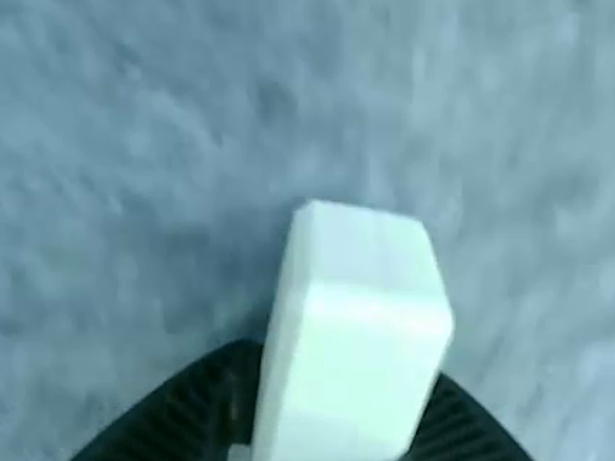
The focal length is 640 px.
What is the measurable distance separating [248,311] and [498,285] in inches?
1.82

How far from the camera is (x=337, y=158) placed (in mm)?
105

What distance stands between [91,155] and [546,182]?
0.246 feet

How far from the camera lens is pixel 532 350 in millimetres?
125

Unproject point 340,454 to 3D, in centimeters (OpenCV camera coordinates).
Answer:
(0.5, 3.5, 10.1)

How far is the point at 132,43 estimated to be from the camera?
9.6cm

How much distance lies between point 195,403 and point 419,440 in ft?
0.116

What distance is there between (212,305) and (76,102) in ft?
0.140

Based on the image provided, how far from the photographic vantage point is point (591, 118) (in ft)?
0.337

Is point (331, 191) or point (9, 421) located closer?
point (331, 191)

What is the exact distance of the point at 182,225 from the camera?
111mm

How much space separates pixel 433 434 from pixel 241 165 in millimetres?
53

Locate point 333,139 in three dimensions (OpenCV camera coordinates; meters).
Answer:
(0.004, -0.015, 0.103)

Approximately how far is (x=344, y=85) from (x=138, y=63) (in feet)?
0.102

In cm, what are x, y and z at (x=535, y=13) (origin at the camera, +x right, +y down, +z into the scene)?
(3.3, -3.2, 9.4)

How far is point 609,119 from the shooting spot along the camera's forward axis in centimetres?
10.3

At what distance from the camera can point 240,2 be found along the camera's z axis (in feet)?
0.307

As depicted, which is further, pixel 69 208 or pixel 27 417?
pixel 27 417

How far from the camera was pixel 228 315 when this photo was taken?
0.121 m

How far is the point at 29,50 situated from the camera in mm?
96
